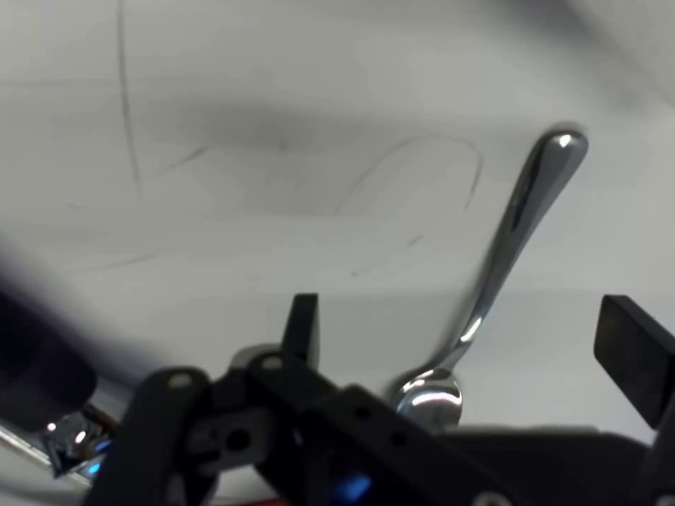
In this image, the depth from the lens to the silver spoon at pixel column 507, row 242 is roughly 19.5 cm.
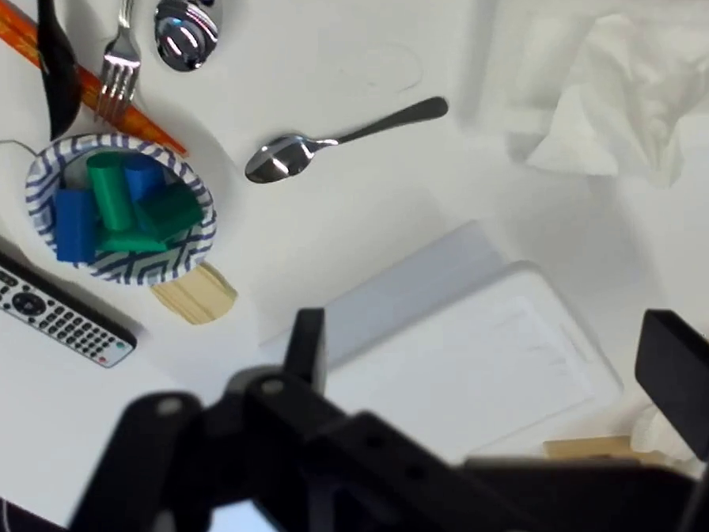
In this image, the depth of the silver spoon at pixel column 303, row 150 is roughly 50.1 cm.
